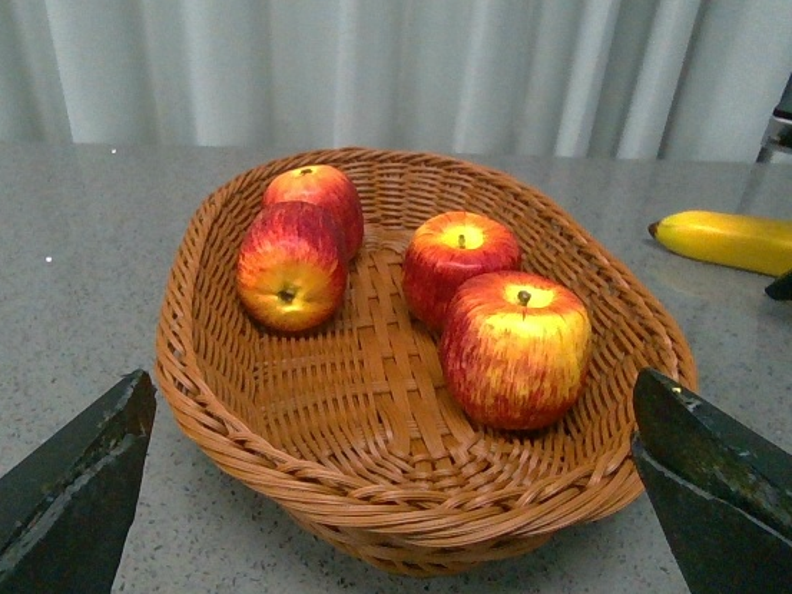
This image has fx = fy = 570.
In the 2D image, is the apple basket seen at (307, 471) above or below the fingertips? below
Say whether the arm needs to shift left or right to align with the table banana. right
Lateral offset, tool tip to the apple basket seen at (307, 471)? 1.7 cm to the left
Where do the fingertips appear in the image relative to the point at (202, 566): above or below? above
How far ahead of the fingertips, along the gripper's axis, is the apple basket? approx. 5.0 cm
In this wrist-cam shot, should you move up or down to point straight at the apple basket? down
